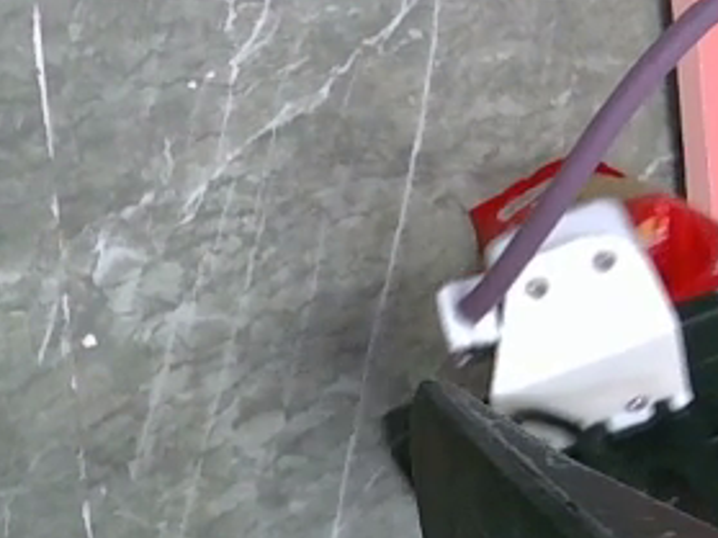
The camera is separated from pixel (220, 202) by 17 in.
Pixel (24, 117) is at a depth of 15 in.
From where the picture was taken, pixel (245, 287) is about 18 in away.
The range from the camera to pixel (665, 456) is 13 in.
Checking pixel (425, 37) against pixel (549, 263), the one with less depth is pixel (549, 263).
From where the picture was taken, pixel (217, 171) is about 17 in away.
